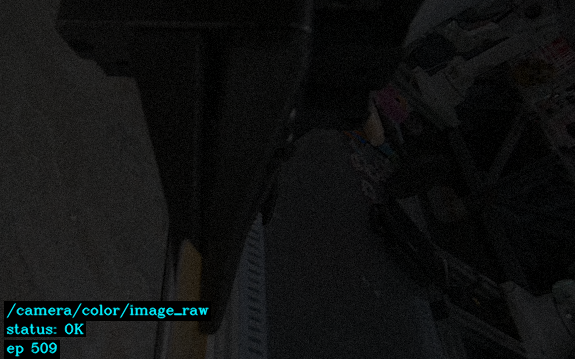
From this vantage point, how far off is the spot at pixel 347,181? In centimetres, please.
77.7cm
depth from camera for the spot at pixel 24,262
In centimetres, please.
29.6cm
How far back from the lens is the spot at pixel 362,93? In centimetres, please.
15.4cm
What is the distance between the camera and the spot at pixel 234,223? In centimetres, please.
11.1cm
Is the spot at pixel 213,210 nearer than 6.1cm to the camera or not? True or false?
false
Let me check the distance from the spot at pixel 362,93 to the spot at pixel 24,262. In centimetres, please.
29.6cm
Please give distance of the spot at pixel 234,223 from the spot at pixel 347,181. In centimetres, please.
67.6cm
